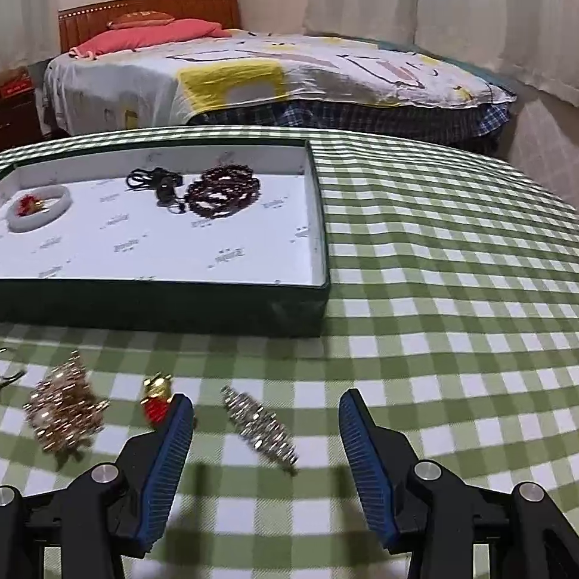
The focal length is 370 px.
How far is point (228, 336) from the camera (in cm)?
19.0
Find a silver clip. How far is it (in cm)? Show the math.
Location: (258, 427)
Opposite edges: (245, 440), (274, 412)
Span in the image = √((274 − 245)² + (440 − 412)²) = 40 px
Actual span ≈ 1.7 cm
Depth = focal length × actual span ÷ span in the image = 370 × 1.7 ÷ 40 = 15.7 cm
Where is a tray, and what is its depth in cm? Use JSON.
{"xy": [120, 300], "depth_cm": 17.3}
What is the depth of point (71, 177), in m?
0.337
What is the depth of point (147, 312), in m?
0.179
